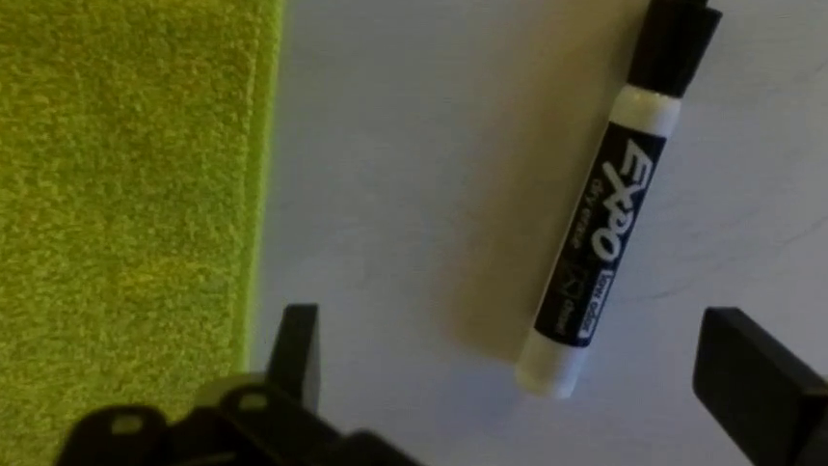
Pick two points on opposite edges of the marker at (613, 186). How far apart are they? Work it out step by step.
True size ~ 1.6 cm
Edges: (588, 176), (643, 198)
Size in the image = sqrt((643 - 588)**2 + (198 - 176)**2) = 59 px
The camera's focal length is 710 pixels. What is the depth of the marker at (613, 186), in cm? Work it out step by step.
Distance = focal length * true size / size in the image = 710 * 1.6 / 59 = 19.3 cm
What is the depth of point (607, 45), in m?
0.197
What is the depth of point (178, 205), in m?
0.203
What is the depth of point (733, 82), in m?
0.204
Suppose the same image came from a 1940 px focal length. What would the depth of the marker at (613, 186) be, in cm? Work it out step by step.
Distance = focal length * true size / size in the image = 1940 * 1.6 / 59 = 52.6 cm
